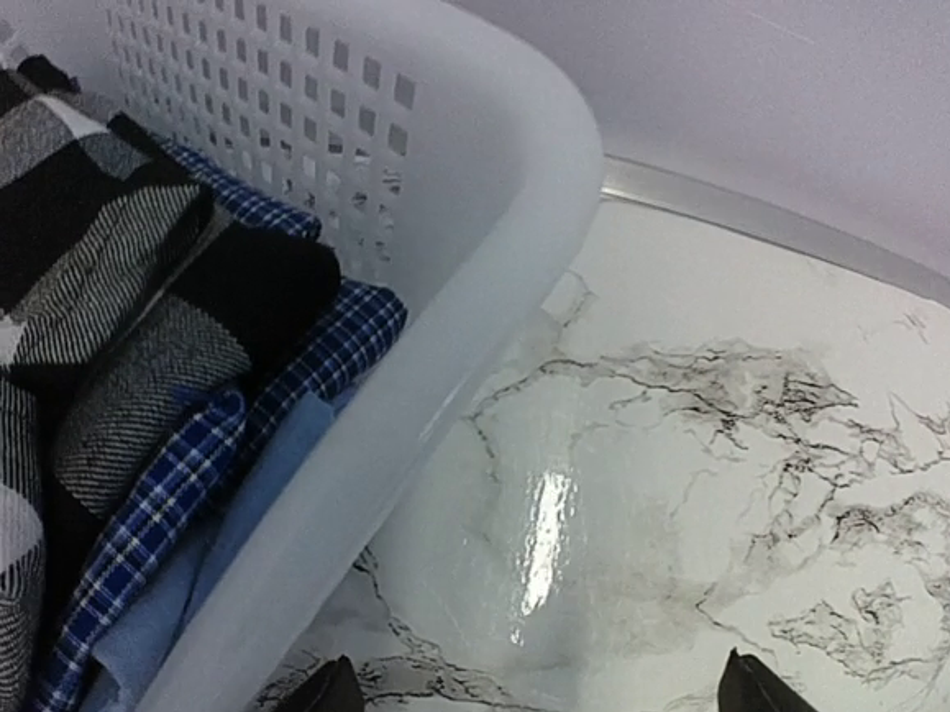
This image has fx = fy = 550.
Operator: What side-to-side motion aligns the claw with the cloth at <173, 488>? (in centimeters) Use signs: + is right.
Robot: -6
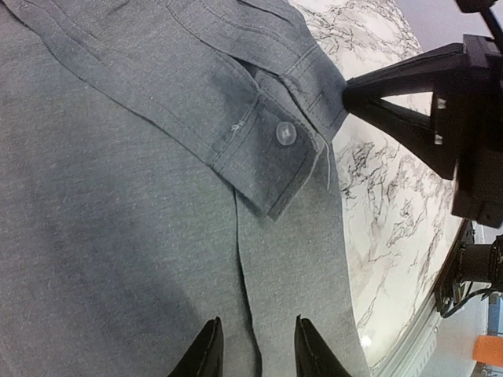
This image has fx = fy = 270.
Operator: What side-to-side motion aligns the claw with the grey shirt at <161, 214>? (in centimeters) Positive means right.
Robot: -5
